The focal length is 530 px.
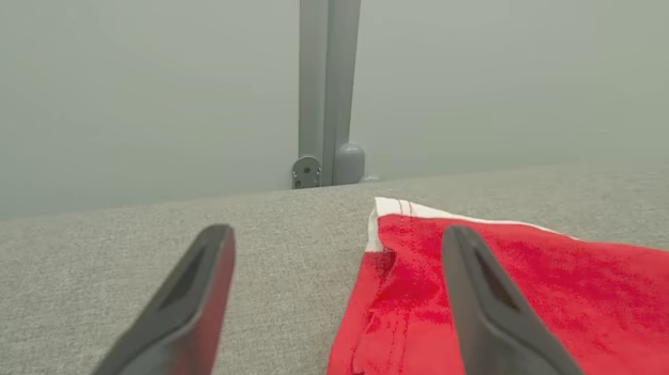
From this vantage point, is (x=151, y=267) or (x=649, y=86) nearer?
(x=151, y=267)

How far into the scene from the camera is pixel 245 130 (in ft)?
2.03

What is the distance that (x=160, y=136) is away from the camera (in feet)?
1.94

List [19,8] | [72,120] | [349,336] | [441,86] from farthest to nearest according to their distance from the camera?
[441,86] > [72,120] > [19,8] > [349,336]

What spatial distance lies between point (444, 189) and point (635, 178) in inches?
5.89

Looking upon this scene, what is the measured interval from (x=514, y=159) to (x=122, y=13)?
0.54 metres

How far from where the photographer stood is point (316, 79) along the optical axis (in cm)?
61.6

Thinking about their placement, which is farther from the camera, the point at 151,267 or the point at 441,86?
the point at 441,86

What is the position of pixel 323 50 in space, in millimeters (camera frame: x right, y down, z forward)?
(-12, -155, 603)

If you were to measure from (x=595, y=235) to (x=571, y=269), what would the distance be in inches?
3.22

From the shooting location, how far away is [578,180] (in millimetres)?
383

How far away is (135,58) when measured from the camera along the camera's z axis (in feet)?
1.78

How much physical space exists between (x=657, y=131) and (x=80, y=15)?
80.1 cm

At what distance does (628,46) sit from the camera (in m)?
0.71

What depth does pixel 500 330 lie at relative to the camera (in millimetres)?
80

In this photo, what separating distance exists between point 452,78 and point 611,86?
0.810 ft

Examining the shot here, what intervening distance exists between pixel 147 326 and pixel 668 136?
925 mm

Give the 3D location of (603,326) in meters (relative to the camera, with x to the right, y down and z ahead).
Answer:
(0.114, 0.059, 0.220)

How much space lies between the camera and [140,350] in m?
0.07

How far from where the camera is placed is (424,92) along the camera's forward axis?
0.67 meters

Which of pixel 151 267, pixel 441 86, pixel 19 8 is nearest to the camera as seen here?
pixel 151 267

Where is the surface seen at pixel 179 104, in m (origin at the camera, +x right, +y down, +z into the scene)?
(-0.171, -0.092, 0.579)

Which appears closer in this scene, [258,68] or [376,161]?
[258,68]
